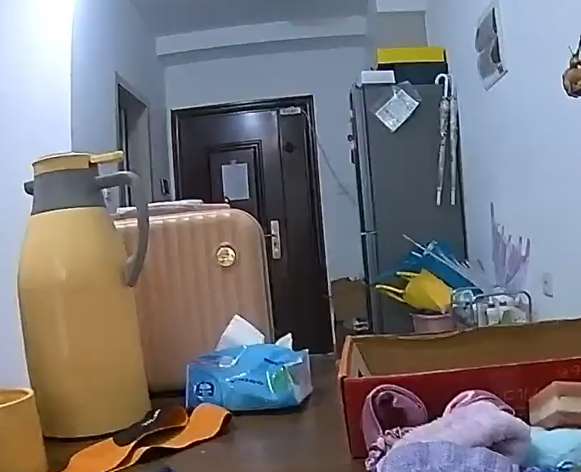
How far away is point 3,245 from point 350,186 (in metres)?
2.882

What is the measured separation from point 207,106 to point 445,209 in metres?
2.549

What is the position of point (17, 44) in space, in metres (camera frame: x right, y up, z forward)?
(-1.452, 1.024, 3.017)

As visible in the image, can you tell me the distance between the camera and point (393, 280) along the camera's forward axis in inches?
129.16

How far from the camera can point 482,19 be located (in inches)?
104.94

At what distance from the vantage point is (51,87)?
3.003m

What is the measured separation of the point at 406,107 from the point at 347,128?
1.741m

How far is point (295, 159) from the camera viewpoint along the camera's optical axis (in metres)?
5.192

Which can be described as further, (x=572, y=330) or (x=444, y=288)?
(x=444, y=288)

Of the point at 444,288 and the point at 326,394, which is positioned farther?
the point at 444,288

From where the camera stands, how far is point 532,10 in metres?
2.066

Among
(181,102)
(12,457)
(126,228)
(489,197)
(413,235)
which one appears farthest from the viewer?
(181,102)

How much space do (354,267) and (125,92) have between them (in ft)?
7.307

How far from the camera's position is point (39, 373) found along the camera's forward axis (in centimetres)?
65.3

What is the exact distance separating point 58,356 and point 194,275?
0.226 metres

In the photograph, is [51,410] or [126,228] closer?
[51,410]

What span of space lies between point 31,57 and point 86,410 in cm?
285.4

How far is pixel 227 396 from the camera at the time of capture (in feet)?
2.267

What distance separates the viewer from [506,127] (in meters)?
2.533

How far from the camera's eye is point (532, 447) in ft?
1.258

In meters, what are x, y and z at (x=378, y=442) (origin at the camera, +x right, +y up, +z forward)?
(0.062, -0.148, 0.434)

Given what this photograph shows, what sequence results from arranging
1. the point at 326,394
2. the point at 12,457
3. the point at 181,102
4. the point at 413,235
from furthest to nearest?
the point at 181,102
the point at 413,235
the point at 326,394
the point at 12,457

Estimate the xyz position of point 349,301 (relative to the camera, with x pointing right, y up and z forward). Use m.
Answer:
(0.446, -0.494, 4.751)
